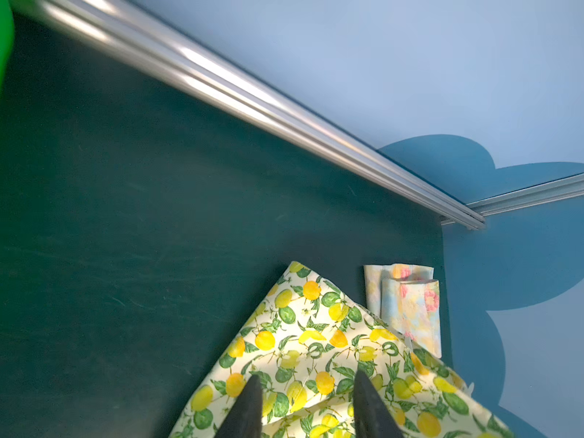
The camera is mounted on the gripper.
Range to the rail located at (227, 95)? Roughly is fine.
271 millimeters
Camera-to-pixel (97, 188) range? Roughly is fine.
256 millimeters
Pixel (521, 397) — depth? Roughly is fine.
506 millimeters
